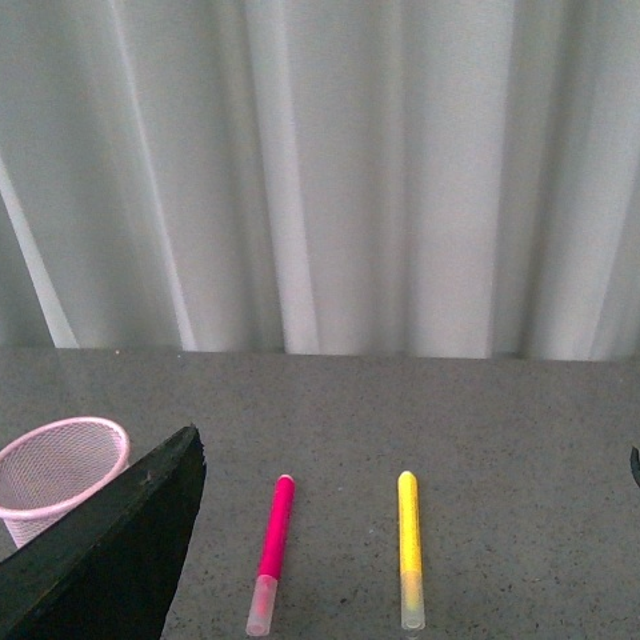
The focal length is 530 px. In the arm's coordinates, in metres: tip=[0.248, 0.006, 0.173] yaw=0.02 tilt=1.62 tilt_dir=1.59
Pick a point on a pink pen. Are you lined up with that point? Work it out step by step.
Pink pen: pixel (284, 487)
Going straight down, the gripper lands: below the picture
Error right in the picture ~ -0.087 m
Error up in the picture ~ 0.258 m
Picture right, in the arm's axes = (cos(yaw), sin(yaw)) = (cos(0.02), sin(0.02)) = (1.000, 0.020)
Picture up, in the arm's axes = (-sin(yaw), cos(yaw)) = (-0.020, 1.000)
Move = error right * picture right + error up * picture up = -0.087 * (1.000, 0.020) + 0.258 * (-0.020, 1.000) = (-0.092, 0.256) m
New position = tip + move = (0.248, 0.006) + (-0.092, 0.256) = (0.156, 0.262) m
Distance to move = sqrt((-0.092)**2 + 0.256**2) = 0.272 m
Lined up (within 0.02 m)? 0.272 >= 0.02, so no
